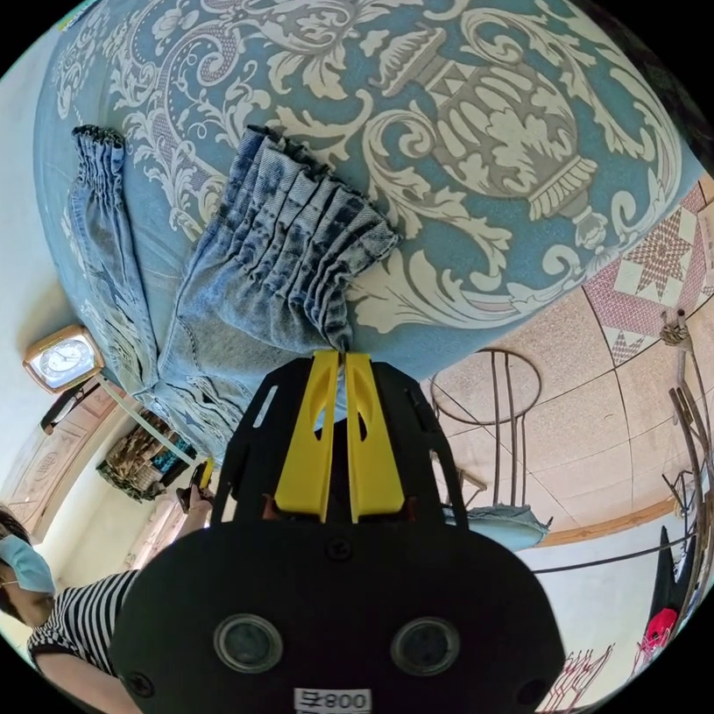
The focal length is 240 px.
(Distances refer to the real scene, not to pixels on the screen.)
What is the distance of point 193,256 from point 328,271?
0.14 m

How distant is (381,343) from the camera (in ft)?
0.62

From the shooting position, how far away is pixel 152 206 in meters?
0.17

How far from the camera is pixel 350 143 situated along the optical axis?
0.337 ft

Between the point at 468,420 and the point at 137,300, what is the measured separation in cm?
129.5

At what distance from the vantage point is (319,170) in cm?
11.4

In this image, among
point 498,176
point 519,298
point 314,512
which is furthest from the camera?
point 519,298

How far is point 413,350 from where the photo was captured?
184 mm

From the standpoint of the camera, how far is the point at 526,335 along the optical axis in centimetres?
76.2

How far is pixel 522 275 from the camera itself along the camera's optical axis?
12.1 centimetres

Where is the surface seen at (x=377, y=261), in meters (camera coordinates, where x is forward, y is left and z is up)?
(0.139, -0.013, 0.056)

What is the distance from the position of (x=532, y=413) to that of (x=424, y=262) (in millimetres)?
1157

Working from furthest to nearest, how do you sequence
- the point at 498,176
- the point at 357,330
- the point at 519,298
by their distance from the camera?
the point at 357,330 → the point at 519,298 → the point at 498,176

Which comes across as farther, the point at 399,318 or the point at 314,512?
the point at 399,318

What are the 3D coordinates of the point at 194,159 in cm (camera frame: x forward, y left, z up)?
(12.6, 12.3, 15.7)

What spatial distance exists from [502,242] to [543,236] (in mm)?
24

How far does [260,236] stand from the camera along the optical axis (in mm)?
148

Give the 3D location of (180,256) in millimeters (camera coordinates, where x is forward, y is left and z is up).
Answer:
(204, 185, 108)

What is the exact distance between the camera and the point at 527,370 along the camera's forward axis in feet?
2.74

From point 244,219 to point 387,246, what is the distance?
10.1cm

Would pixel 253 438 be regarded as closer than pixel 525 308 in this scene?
Yes

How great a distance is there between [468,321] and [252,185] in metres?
0.17

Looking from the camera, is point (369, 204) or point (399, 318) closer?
point (369, 204)
